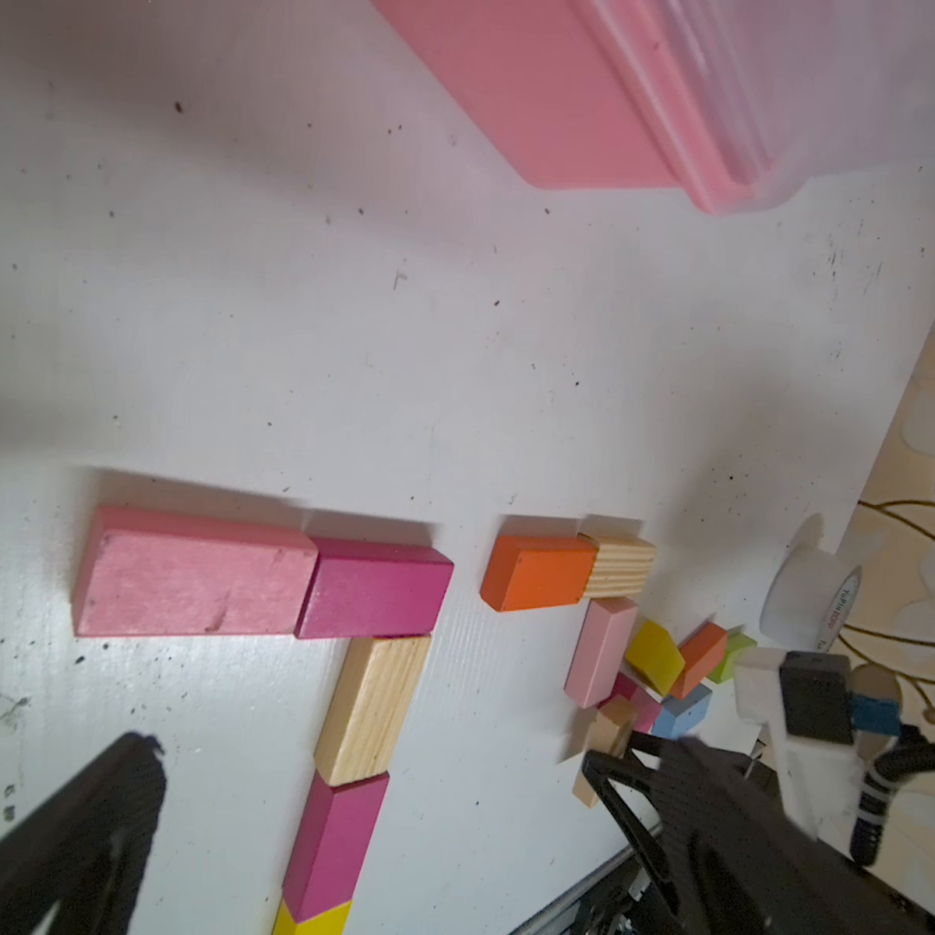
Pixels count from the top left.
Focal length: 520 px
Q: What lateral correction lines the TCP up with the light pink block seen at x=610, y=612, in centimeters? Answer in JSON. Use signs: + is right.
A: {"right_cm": 11}
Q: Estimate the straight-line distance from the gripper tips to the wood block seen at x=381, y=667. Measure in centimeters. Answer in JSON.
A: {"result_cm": 10}
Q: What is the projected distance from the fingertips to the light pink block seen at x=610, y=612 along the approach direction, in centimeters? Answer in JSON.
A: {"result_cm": 17}
